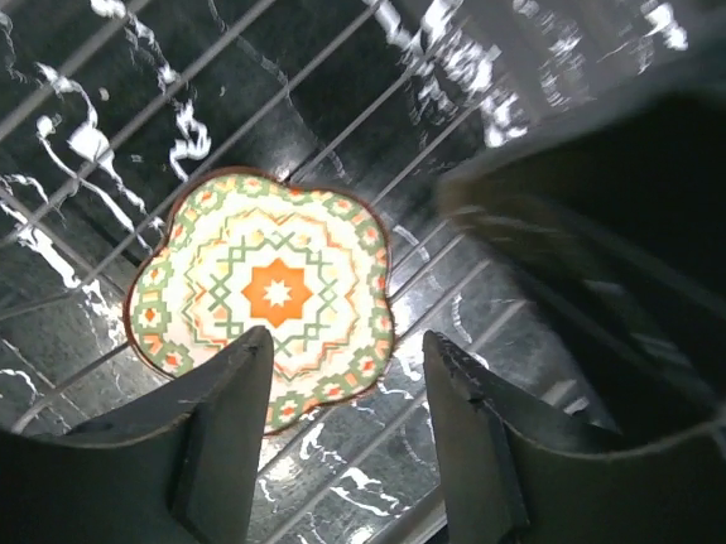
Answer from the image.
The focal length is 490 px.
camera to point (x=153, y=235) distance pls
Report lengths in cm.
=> 22.7
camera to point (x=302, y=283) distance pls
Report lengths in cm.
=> 20.7
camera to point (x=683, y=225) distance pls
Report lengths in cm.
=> 6.7
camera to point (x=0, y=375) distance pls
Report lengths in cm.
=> 22.2
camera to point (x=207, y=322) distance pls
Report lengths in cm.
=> 20.4
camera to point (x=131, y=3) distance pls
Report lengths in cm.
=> 20.8
